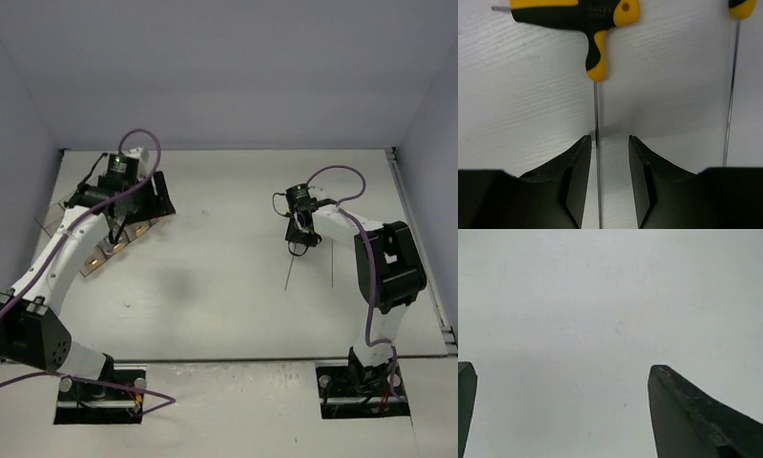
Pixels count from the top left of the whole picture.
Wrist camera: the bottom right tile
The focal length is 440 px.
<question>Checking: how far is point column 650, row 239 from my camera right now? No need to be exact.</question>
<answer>From where the picture was taken, point column 650, row 239 is about 36 cm away.</answer>
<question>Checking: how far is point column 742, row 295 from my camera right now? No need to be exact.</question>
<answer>From where the picture was taken, point column 742, row 295 is about 41 cm away.</answer>
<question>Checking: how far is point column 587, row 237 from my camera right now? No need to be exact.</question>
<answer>From where the picture was taken, point column 587, row 237 is about 34 cm away.</answer>
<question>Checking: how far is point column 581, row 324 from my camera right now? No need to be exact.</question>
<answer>From where the picture was taken, point column 581, row 324 is about 35 cm away.</answer>
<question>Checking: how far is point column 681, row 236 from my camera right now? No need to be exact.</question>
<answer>From where the picture was taken, point column 681, row 236 is about 37 cm away.</answer>
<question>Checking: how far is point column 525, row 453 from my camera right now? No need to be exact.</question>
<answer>From where the picture was taken, point column 525, row 453 is about 36 cm away.</answer>
